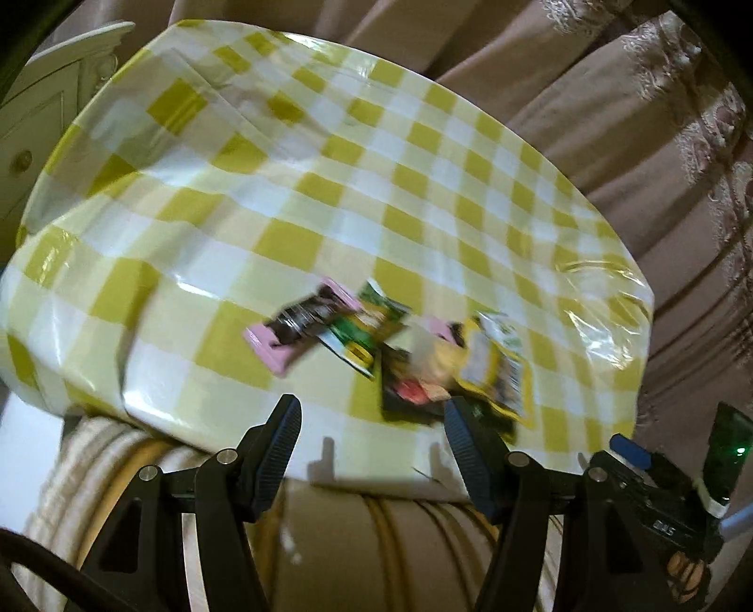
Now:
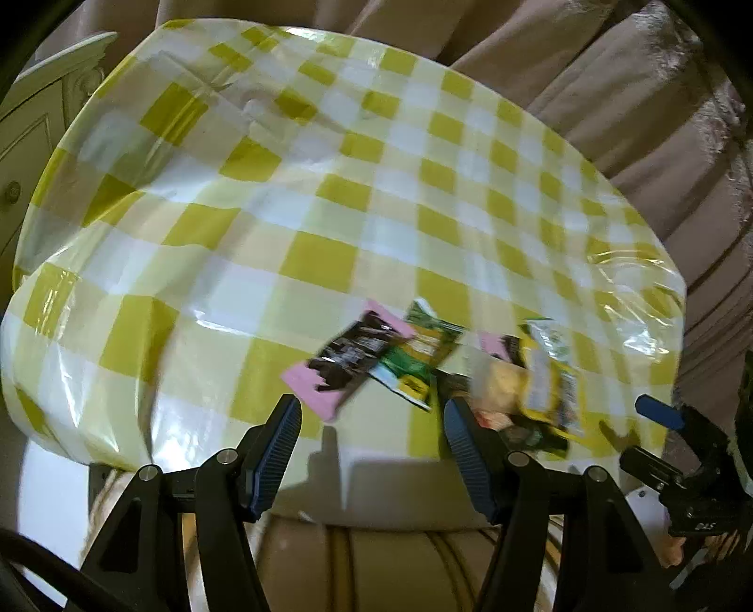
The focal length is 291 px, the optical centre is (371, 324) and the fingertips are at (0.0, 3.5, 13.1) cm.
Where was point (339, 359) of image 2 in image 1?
[293, 323]
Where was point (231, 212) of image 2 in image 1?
[217, 197]
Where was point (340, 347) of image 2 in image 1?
[295, 312]
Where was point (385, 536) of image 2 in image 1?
[321, 493]
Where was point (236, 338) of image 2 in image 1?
[208, 299]
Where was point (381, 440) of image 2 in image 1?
[325, 398]
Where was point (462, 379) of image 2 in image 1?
[404, 352]
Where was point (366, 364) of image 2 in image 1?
[315, 328]
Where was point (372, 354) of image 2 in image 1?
[321, 320]
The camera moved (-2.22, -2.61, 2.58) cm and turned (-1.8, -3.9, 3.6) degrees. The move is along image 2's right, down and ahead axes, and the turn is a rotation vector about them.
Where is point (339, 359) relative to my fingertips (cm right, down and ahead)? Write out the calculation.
Match in image 1: (293, 323)
Lens distortion: small
Without the rotation = (293, 323) rotated by (1.8, 3.9, -3.6) degrees = (314, 318)
Parallax in y = 318 - 359 = -41 px
Pixels from centre = 318 - 324 = -6 px
Depth = (focal length · move down - pixels from centre · move ahead) / parallax = (291 · (-2.61) - (-6) · 2.58) / (-41) = (-759.51 - (-15.48)) / (-41) = -744.03 / (-41) = 18.1 cm
Right of the camera = (x - centre x) · depth / focal length = (339 - 371) · 18.1 / 291 = -2.0 cm
Down from the camera = (y - centre y) · depth / focal length = (359 - 324) · 18.1 / 291 = 2.2 cm
From the fingertips = (right, down, depth) - fingertips = (-2.0, 2.2, 18.1) - (0.0, 3.5, 13.1) = (-2.0, -1.3, 5.0) cm
Would closing now pinch that exact spot? no
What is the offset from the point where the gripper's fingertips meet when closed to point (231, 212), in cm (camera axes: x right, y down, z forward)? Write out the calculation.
Match in image 1: (217, 197)
Lens distortion: too large to triangulate
Estimated depth ≈ 22.1 cm
Right of the camera ≈ -12.3 cm
Down from the camera ≈ -9.9 cm
From the fingertips = (right, down, depth) - fingertips = (-12.3, -9.9, 22.1) - (0.0, 3.5, 13.1) = (-12.3, -13.4, 9.0) cm
Would closing now pinch that exact spot? no
